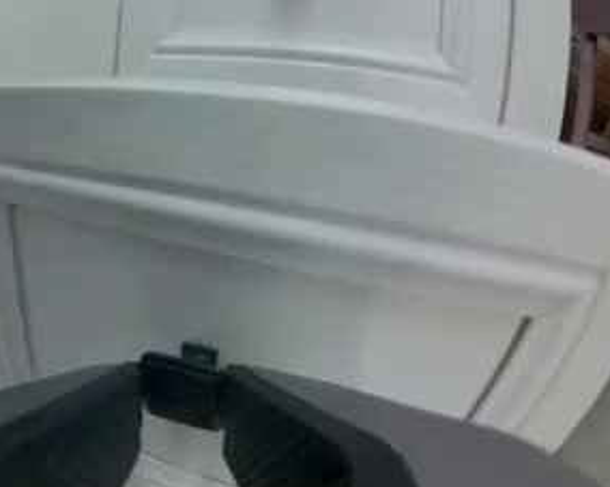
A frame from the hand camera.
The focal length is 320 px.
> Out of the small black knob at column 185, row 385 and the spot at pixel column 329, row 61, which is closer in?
Of the small black knob at column 185, row 385 and the spot at pixel column 329, row 61, the lower depth value goes to the small black knob at column 185, row 385.
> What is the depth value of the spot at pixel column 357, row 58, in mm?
The camera sees the spot at pixel column 357, row 58 at a depth of 200 mm.
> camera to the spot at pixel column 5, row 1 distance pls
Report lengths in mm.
The depth of the spot at pixel column 5, row 1 is 169 mm.
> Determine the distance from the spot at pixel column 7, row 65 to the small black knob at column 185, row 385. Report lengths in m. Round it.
The direct distance between the spot at pixel column 7, row 65 and the small black knob at column 185, row 385 works out to 0.34 m.
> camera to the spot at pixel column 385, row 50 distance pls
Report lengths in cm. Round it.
Measured from the camera, the spot at pixel column 385, row 50 is 20 cm away.
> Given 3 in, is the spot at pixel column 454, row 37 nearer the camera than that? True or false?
False.
